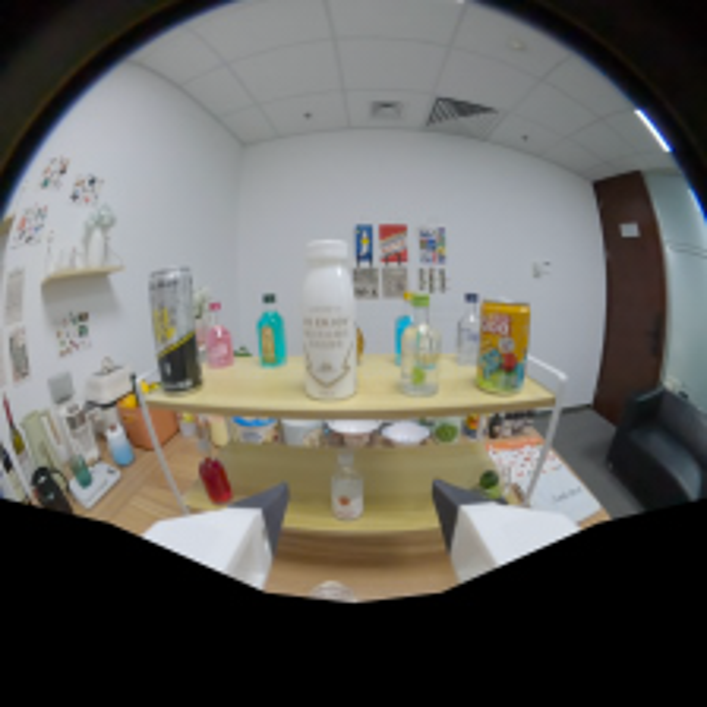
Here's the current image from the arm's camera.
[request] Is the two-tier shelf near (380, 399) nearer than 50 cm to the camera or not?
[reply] Yes
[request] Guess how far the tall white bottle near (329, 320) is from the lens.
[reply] 24.1 cm
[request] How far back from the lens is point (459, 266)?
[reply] 194.7 cm
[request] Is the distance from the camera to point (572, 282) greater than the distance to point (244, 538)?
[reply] Yes
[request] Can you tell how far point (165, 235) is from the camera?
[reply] 110.3 cm
